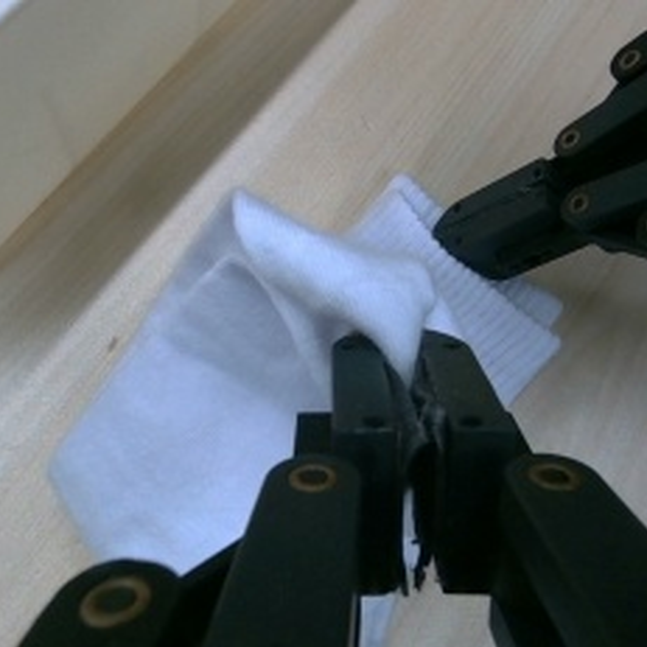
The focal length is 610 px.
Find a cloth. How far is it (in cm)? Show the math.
Location: (180, 438)
Edge pixels: (51, 465), (448, 257)
Span in pixels = sqrt((448 - 51)^2 + (465 - 257)^2) = 448 px
Real span ≈ 12.8 cm
Distance = focal length * real span / span in pixels = 610 * 12.8 / 448 = 17.4 cm
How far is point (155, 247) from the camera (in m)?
0.184
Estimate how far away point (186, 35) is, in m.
0.182
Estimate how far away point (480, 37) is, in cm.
22.4
